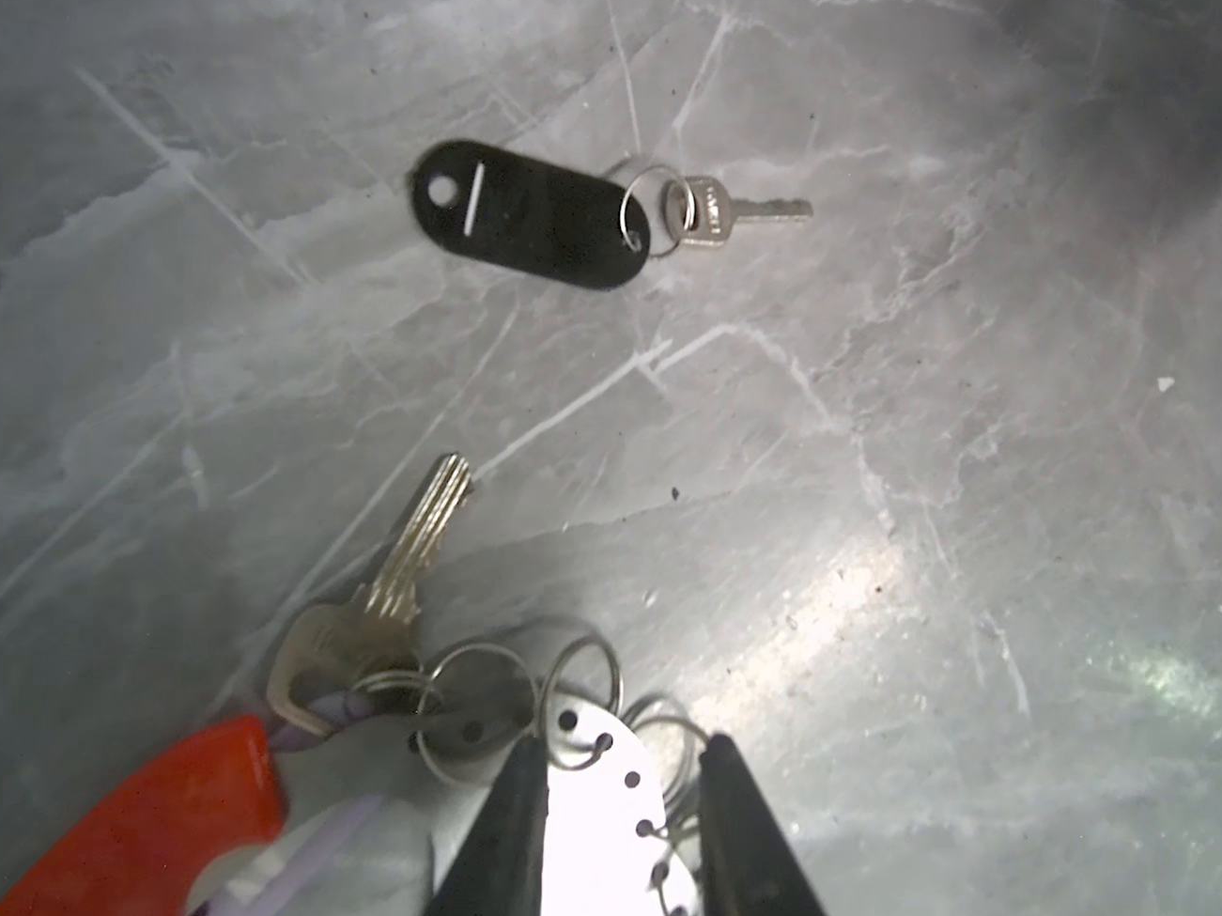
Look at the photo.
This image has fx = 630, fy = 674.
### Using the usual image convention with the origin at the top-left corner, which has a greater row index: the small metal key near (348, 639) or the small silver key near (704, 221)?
the small metal key

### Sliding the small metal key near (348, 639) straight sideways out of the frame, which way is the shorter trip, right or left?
left

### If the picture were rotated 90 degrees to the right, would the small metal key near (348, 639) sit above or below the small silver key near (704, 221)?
above

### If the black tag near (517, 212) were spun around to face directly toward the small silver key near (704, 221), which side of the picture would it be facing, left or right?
right

